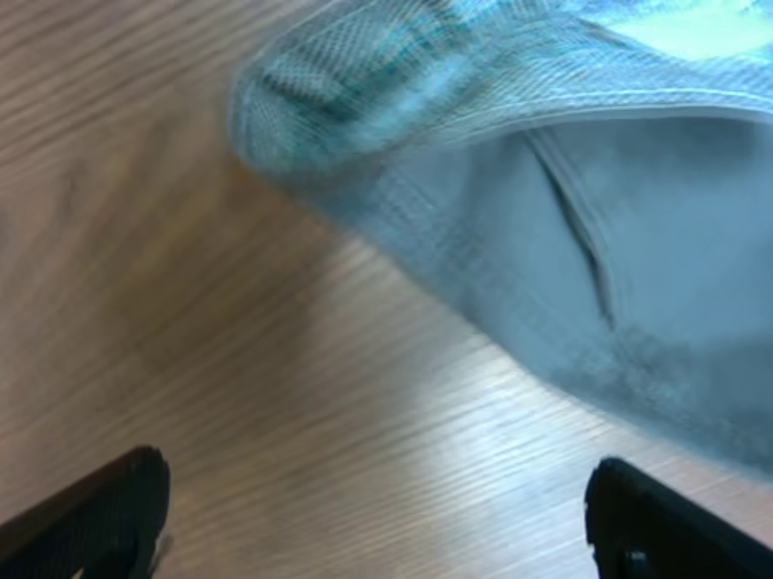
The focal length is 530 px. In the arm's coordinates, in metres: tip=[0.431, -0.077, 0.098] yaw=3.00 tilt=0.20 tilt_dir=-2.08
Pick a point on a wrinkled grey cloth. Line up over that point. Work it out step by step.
Wrinkled grey cloth: at (614, 177)
Where the gripper would land: (360, 308)
Offset right in the picture ≈ 0.091 m
Offset up in the picture ≈ 0.047 m
Picture right, in the arm's axes = (cos(yaw), sin(yaw)) = (cos(3.00), sin(3.00)) = (-0.990, 0.141)
Picture up, in the arm's axes = (-sin(yaw), cos(yaw)) = (-0.141, -0.990)
Move = offset right * picture right + offset up * picture up = 0.091 * (-0.990, 0.141) + 0.047 * (-0.141, -0.990) = (-0.097, -0.034) m
New position = tip + move = (0.431, -0.077) + (-0.097, -0.034) = (0.334, -0.111) m
Distance to move = sqrt((-0.097)^2 + (-0.034)^2) = 0.103 m
Lined up before the move (within 0.02 m)? 0.103 >= 0.02, so no
